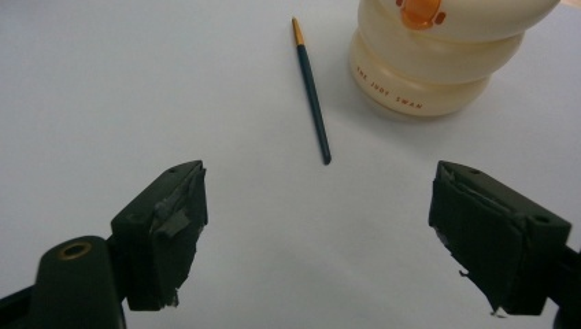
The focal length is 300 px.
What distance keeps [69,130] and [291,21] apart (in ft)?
0.662

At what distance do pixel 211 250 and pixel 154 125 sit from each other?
10.4cm

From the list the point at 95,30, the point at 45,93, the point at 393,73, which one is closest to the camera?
the point at 393,73

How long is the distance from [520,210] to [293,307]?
128 millimetres

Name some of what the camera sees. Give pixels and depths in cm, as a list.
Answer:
- pencil (311, 88): 22.9 cm
- cream pot (437, 55): 17.1 cm

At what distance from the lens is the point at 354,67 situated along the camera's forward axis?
222 millimetres

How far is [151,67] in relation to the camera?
24.4cm

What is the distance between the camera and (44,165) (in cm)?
20.4

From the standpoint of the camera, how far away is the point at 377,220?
18.6cm

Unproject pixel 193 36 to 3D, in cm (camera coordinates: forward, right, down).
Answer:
(26.2, -8.5, -11.3)

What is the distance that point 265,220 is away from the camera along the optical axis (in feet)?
0.610

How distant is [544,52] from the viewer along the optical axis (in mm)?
252

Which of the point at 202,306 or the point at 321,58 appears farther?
the point at 321,58

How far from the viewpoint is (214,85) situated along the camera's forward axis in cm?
23.5

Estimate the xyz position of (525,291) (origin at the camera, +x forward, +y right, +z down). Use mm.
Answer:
(66, 53, 28)

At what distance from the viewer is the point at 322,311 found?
163 mm

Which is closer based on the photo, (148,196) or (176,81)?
(148,196)

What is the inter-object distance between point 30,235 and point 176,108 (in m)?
0.120
